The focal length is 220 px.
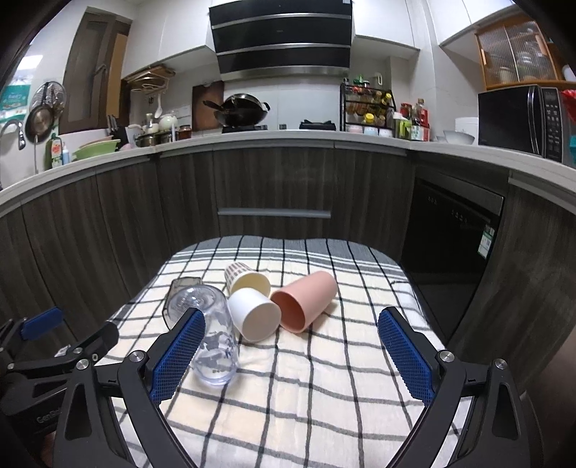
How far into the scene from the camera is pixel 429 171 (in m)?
0.756

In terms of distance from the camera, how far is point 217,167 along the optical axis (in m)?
1.023

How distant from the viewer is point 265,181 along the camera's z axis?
103.5 cm

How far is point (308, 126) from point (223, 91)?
2.632 ft

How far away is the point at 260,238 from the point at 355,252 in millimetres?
279

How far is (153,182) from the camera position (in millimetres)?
1032

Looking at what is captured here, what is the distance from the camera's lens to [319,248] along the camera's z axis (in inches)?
23.38

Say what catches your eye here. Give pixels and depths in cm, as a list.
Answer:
- pink cup (306, 299): 31.2 cm
- white cup (254, 319): 29.3 cm
- patterned paper cup (245, 279): 35.6 cm

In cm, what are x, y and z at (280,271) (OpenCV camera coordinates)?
(-2.5, 5.4, 49.4)

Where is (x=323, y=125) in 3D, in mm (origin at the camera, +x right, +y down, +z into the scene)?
(172, -661, 1062)

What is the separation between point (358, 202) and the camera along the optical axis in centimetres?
103.1

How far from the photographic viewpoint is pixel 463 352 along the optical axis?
478 millimetres

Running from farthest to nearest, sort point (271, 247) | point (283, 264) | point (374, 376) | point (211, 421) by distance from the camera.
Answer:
point (271, 247) > point (283, 264) > point (374, 376) > point (211, 421)

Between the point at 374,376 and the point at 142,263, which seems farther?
the point at 142,263

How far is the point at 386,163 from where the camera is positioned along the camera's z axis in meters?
0.928

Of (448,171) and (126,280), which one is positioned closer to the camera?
(448,171)

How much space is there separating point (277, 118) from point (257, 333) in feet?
4.874

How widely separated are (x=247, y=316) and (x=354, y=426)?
0.198 meters
